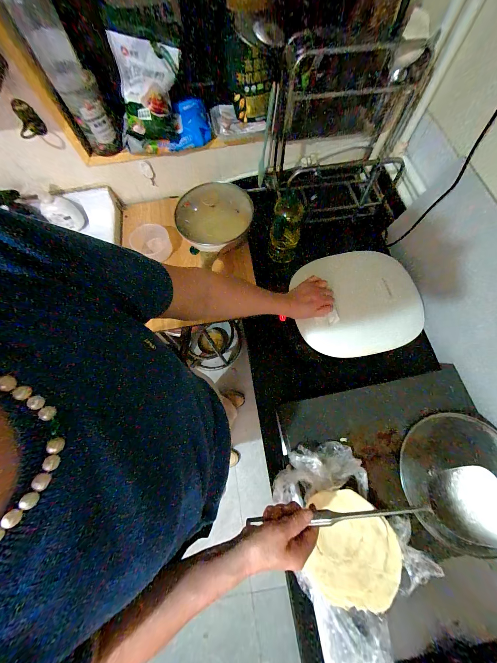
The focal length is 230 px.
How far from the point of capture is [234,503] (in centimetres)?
109.9

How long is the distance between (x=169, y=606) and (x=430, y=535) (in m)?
0.49

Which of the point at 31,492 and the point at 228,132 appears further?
the point at 228,132

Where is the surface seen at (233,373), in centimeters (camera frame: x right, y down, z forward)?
(-9.1, 25.4, 138.6)

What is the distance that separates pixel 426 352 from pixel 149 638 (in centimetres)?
70.6

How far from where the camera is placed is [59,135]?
64.3 centimetres

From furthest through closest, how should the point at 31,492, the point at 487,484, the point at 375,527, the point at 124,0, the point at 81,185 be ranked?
the point at 81,185 → the point at 124,0 → the point at 375,527 → the point at 487,484 → the point at 31,492

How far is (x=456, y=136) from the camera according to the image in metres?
0.56

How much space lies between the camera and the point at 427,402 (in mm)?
538

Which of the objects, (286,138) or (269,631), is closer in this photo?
(286,138)

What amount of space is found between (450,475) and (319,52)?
0.83 metres

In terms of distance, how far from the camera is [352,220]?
743mm

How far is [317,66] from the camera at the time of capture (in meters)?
0.50

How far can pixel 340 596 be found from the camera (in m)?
0.41

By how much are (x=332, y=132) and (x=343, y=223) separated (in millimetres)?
251

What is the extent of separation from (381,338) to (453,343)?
18.9 centimetres

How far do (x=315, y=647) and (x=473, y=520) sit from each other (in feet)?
1.49

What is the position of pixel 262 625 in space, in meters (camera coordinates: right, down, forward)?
(0.063, 1.309, 1.022)

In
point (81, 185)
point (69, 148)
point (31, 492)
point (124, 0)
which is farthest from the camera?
point (81, 185)

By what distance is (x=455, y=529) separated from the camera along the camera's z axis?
0.33 metres

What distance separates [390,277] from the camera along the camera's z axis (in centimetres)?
57.0

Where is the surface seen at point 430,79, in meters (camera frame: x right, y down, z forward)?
(0.464, -0.641, 0.585)

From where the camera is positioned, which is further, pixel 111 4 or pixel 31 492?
pixel 111 4
